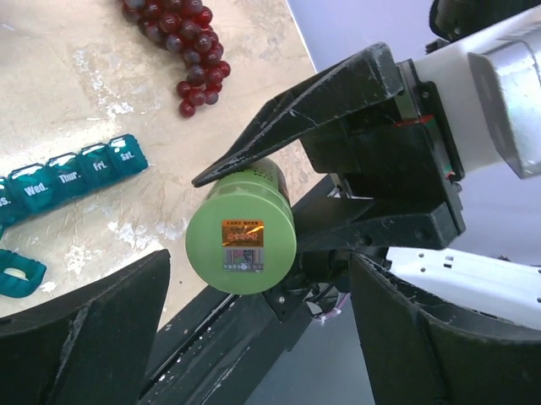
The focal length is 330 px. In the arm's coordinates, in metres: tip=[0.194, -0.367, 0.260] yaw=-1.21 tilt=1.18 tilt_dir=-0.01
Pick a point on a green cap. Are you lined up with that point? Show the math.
Green cap: pixel (241, 245)
Where the gripper would land, going straight down: (257, 259)
Offset right in the picture: about -0.007 m
Offset up in the picture: about 0.006 m
Picture right, in the arm's axes = (cos(yaw), sin(yaw)) = (cos(-1.21), sin(-1.21)) = (0.353, -0.936)
Picture up, in the arm's axes = (-sin(yaw), cos(yaw)) = (0.936, 0.353)
Move = offset right * picture right + offset up * picture up = -0.007 * (0.353, -0.936) + 0.006 * (0.936, 0.353) = (0.003, 0.009) m
Target = tip + move = (0.194, -0.367) + (0.003, 0.009) = (0.197, -0.358) m
Distance to move = sqrt(0.003^2 + 0.009^2) = 0.009 m
Lined up (within 0.02 m)? 0.009 < 0.02, so yes
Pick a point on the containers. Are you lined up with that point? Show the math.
Containers: pixel (77, 173)
Where the gripper would land, going straight down: (257, 259)
Offset right in the picture: about -0.034 m
Offset up in the picture: about 0.081 m
Picture right, in the arm's axes = (cos(yaw), sin(yaw)) = (cos(-1.21), sin(-1.21)) = (0.353, -0.936)
Picture up, in the arm's axes = (-sin(yaw), cos(yaw)) = (0.936, 0.353)
Move = offset right * picture right + offset up * picture up = -0.034 * (0.353, -0.936) + 0.081 * (0.936, 0.353) = (0.064, 0.060) m
Target = tip + move = (0.194, -0.367) + (0.064, 0.060) = (0.258, -0.307) m
Distance to move = sqrt(0.064^2 + 0.060^2) = 0.088 m
Lined up (within 0.02 m)? 0.088 >= 0.02, so no
